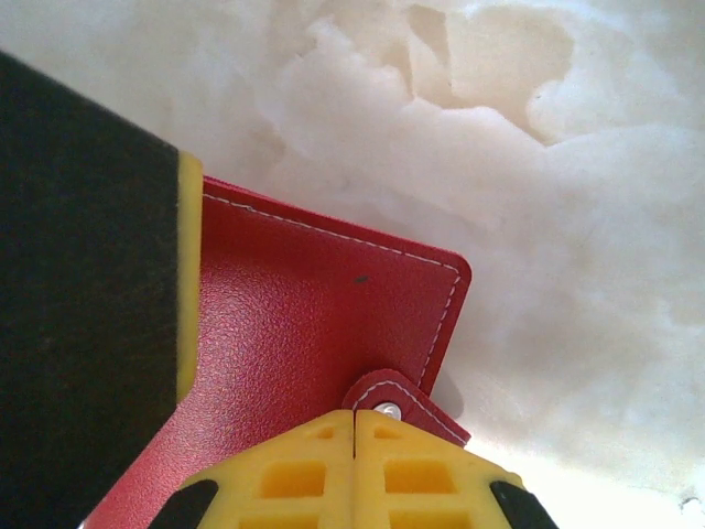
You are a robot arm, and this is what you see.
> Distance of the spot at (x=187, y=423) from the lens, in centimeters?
about 10.5 centimeters
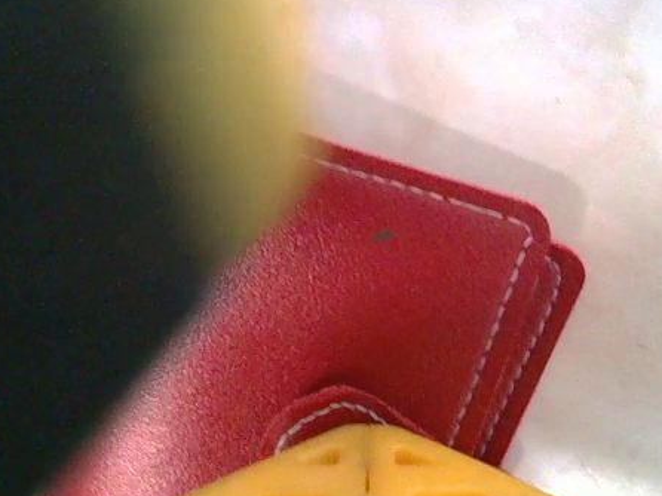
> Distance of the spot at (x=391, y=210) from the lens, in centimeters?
about 8.8 centimeters
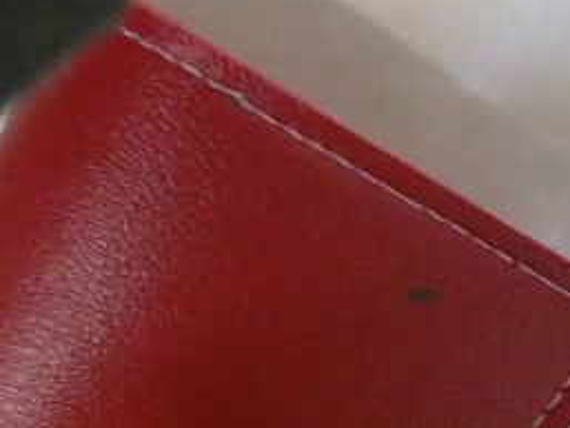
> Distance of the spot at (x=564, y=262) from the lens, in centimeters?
about 9.2 centimeters
